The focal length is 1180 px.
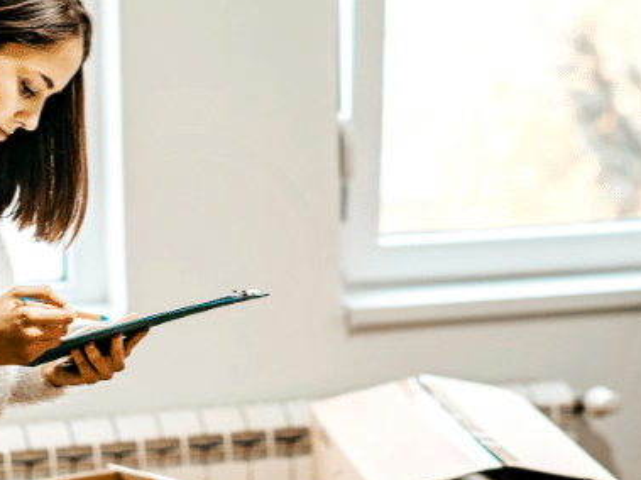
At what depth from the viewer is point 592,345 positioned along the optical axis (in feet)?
8.32

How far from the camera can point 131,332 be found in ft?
4.09

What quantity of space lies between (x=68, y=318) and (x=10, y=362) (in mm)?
69

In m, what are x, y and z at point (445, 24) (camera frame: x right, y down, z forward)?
(0.26, -0.46, 2.55)

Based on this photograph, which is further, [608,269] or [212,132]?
[608,269]

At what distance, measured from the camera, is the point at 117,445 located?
6.95 feet

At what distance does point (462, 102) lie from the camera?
2.57 metres

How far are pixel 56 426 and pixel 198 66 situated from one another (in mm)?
720

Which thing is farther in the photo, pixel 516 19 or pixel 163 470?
pixel 516 19

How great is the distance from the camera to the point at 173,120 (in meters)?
2.20

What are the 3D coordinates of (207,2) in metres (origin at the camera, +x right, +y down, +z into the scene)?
(-0.21, -0.44, 2.21)

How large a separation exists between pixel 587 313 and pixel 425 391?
66cm

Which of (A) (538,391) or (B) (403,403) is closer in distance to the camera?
(B) (403,403)

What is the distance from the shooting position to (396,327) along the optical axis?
241cm

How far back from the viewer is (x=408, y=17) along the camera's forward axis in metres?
2.53

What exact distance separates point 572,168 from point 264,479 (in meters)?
0.99

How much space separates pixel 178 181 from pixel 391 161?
543 mm

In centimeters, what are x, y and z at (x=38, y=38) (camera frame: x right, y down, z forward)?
(-30, -21, 123)

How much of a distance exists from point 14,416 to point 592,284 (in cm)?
124

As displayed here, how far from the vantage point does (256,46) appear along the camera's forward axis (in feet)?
7.37

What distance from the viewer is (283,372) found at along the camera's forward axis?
232cm
